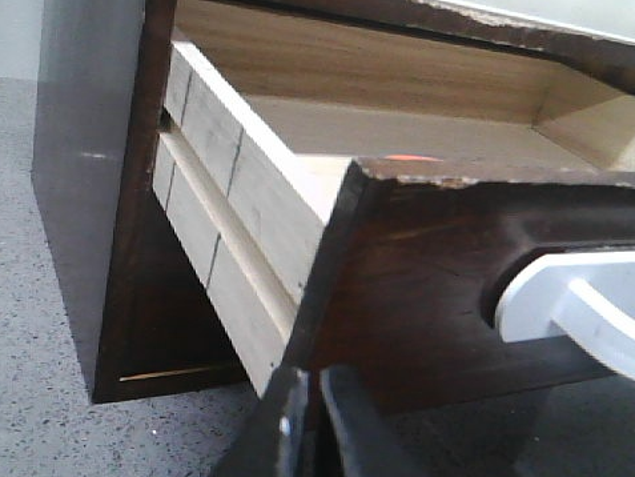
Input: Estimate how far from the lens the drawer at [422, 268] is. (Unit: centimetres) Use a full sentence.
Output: The drawer at [422, 268] lies at roughly 15.9 cm from the camera.
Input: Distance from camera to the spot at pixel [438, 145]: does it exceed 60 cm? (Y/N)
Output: N
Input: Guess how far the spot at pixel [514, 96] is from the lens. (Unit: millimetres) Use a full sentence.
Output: The z-distance from the camera to the spot at pixel [514, 96] is 467 mm.
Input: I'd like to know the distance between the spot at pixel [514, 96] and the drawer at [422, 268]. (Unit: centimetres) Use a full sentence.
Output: Between the spot at pixel [514, 96] and the drawer at [422, 268], the distance is 34.6 cm.
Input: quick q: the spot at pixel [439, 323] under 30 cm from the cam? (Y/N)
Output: Y
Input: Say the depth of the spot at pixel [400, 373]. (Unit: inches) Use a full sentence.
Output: The spot at pixel [400, 373] lies at roughly 7.0 in from the camera.
